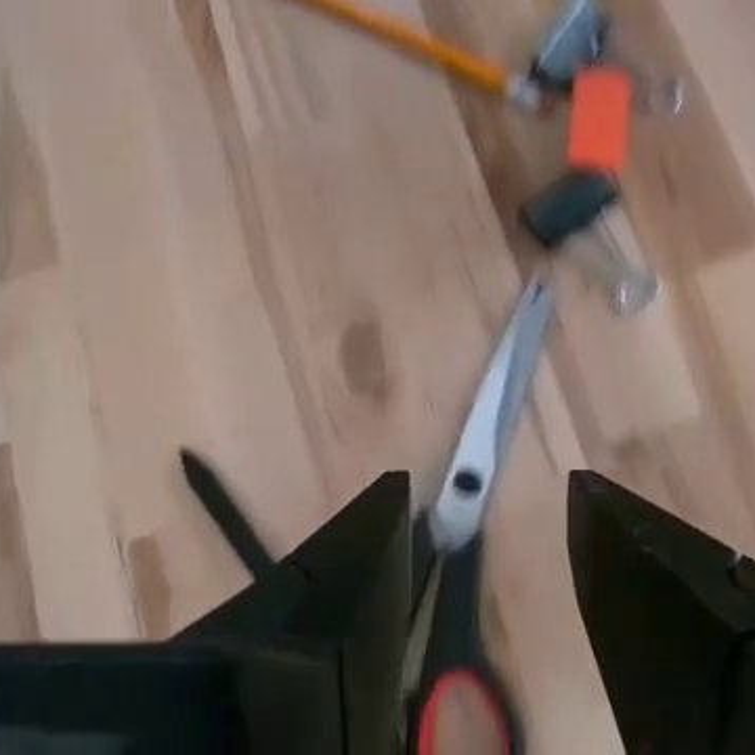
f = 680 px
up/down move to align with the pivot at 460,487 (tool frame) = down: 6.5 centimeters
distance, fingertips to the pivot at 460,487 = 13.3 centimeters
